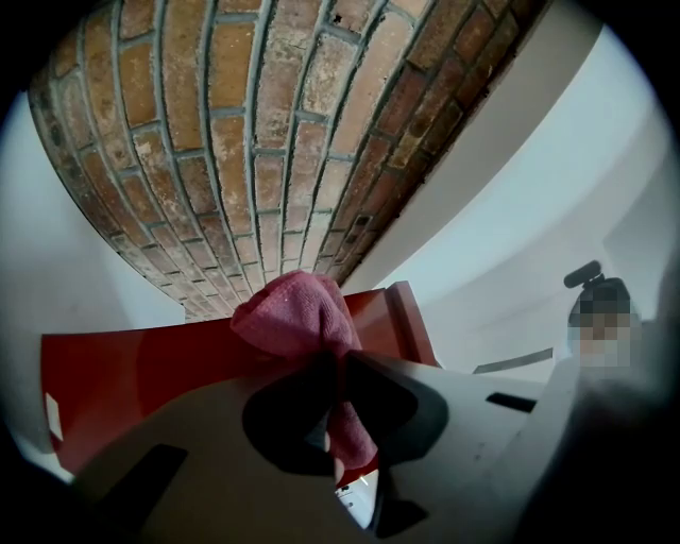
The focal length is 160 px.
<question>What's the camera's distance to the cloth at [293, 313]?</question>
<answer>0.104 m</answer>
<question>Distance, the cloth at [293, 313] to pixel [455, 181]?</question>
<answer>0.323 m</answer>
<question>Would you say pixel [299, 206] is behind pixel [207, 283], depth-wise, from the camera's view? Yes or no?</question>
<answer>no</answer>
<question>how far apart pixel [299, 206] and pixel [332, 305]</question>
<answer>0.265 m</answer>
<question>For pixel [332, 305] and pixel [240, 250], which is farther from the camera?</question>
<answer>pixel [240, 250]</answer>
